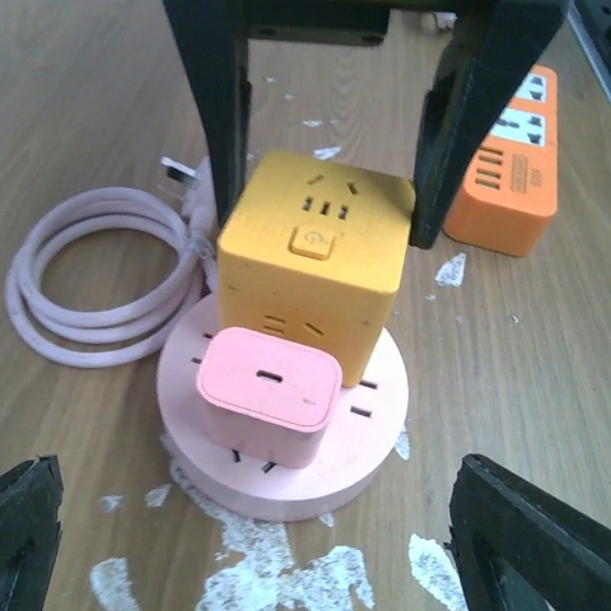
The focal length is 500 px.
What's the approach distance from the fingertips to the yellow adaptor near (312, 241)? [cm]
About 8.0 centimetres
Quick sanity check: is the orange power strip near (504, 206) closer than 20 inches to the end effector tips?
Yes
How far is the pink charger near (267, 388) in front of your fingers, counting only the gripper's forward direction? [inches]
About 2.1 inches
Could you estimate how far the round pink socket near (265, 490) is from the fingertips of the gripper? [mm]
About 85 millimetres
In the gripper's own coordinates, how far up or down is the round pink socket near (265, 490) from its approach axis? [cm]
Down: 6.1 centimetres
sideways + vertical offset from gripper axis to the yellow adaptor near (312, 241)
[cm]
Right: 1.9 centimetres / up: 2.4 centimetres
